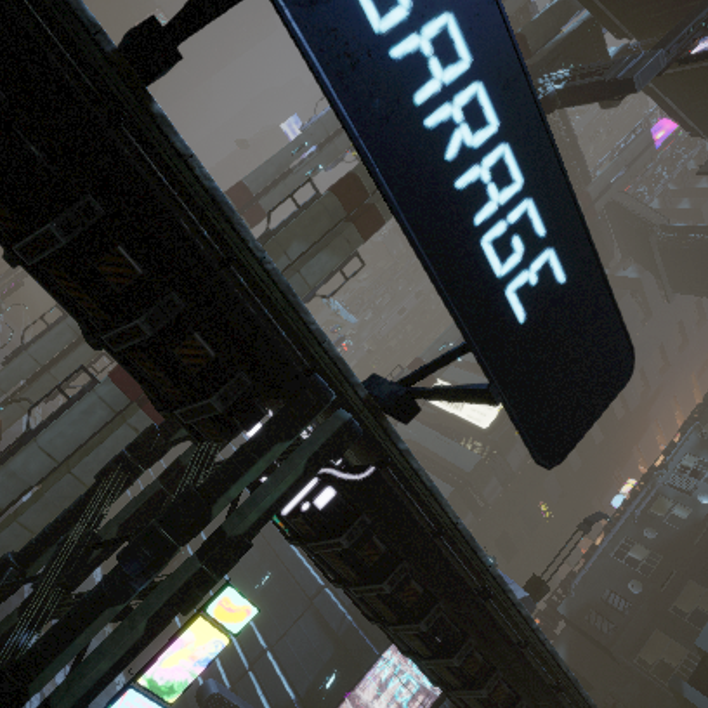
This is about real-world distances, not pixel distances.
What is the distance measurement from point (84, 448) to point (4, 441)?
23598 mm

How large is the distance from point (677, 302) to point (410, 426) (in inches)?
986

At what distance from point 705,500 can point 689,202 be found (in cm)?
2981

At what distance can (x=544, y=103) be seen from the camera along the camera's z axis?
17137 mm

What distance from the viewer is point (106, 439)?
16.1m

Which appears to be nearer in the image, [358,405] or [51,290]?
[51,290]

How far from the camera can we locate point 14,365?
940 inches

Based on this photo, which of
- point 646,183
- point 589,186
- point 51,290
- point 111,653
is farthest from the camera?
point 646,183

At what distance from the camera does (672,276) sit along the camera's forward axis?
37.5 m

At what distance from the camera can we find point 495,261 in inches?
225

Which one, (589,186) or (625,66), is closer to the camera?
(625,66)

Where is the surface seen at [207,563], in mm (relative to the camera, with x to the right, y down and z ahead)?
(-2077, 2941, 7955)

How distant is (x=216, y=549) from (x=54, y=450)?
9.87 metres

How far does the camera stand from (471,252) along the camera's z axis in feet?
18.1

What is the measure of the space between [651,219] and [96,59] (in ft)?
131

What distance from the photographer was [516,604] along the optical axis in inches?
379

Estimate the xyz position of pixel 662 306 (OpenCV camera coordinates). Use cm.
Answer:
(2544, -402, 4635)

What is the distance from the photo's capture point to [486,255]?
5638 mm

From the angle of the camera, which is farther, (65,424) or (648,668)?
(648,668)

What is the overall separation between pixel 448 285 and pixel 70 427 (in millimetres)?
13724

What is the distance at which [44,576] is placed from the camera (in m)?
8.23

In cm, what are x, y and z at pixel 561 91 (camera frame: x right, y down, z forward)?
(649, -825, 1716)

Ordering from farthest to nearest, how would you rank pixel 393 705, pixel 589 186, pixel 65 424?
1. pixel 589 186
2. pixel 393 705
3. pixel 65 424
